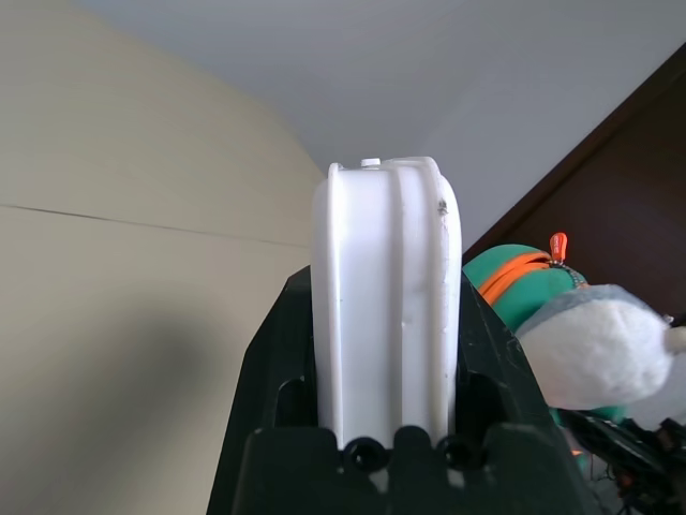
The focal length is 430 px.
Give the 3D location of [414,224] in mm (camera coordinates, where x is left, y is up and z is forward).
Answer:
(-13, 6, 77)

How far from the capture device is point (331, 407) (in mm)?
78

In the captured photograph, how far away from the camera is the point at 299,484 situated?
2.18 inches

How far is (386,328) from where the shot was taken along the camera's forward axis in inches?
3.05

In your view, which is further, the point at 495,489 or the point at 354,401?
the point at 354,401

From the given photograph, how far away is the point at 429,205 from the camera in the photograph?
78 millimetres

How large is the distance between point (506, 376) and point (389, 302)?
24 mm

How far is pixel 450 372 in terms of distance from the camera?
7.7cm

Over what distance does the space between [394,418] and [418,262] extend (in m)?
0.029

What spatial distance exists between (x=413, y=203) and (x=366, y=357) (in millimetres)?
30

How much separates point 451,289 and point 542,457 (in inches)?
1.18

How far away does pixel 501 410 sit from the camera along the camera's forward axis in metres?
0.070

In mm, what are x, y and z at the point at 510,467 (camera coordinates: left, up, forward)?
(-23, -28, 58)

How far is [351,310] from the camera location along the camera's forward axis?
78 mm

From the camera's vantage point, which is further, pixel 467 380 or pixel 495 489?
pixel 467 380

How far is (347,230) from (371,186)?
0.010 meters

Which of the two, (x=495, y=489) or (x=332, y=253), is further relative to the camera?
(x=332, y=253)

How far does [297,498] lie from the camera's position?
0.179 ft

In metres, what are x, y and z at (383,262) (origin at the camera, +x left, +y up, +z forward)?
(-0.007, 0.000, 0.078)

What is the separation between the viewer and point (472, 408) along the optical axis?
0.255ft

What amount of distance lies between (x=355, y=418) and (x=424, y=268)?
31 mm
